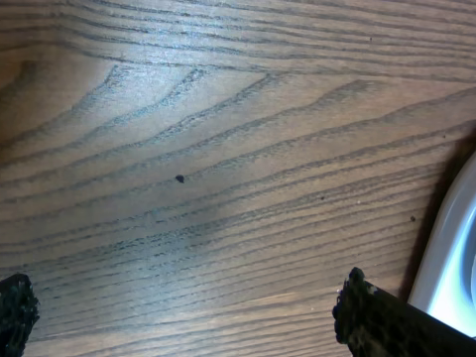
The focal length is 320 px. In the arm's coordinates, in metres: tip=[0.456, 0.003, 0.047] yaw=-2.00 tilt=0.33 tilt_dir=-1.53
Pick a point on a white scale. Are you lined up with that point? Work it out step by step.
White scale: at (461, 284)
Spot straight below the gripper: (155, 218)
Error right in the image ≈ 0.189 m
Error up in the image ≈ -0.061 m
Image right, in the arm's axes = (cos(yaw), sin(yaw)) = (cos(-2.00), sin(-2.00)) = (-0.416, -0.909)
Image up, in the arm's axes = (-sin(yaw), cos(yaw)) = (0.909, -0.416)
Move = error right × image right + error up × image up = 0.189 × (-0.416, -0.909) + (-0.061) × (0.909, -0.416) = (-0.134, -0.146) m
Target = tip + move = (0.456, 0.003) + (-0.134, -0.146) = (0.322, -0.143) m
Length of the move = √((-0.134)² + (-0.146)²) = 0.198 m
Lined up (within 0.02 m)? 0.198 ≥ 0.02, so no
